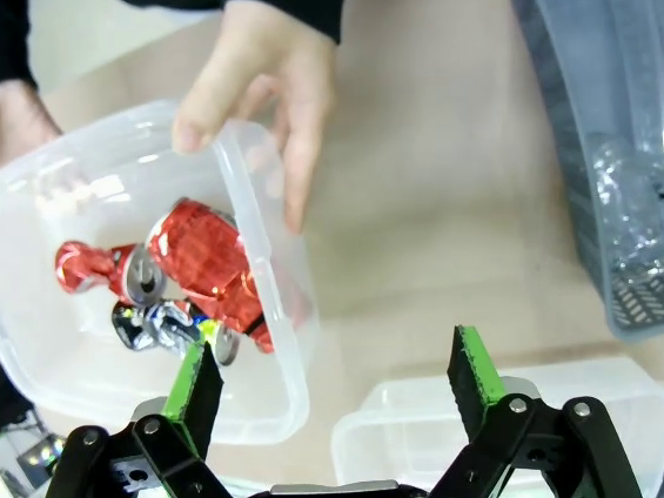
<question>depth from camera for the cans located at x=206, y=255
[cm]</question>
<answer>Roughly 27.5 cm.</answer>
<question>Kindly provide the distance between the dark blue basket located at x=650, y=294 and the point at x=170, y=264. [cm]</question>
<answer>Roughly 37.3 cm.</answer>
<question>When you look at this picture and think about how far things are from the camera, which would you say is nearer, the point at x=659, y=260 or the point at x=17, y=102?</question>
<answer>The point at x=17, y=102.</answer>
<question>At what distance from the camera does the dark blue basket located at x=650, y=294 appear in cm?</question>
<answer>Roughly 28.3 cm.</answer>
<question>Camera distance of the point at x=35, y=207 in cm?</question>
<answer>Roughly 34.1 cm.</answer>
<question>How far back from the lens is the point at x=494, y=186 in cm?</question>
<answer>Roughly 36.5 cm.</answer>
<question>the point at x=99, y=13 vs the point at x=471, y=322, which is further away</question>
<answer>The point at x=99, y=13.</answer>
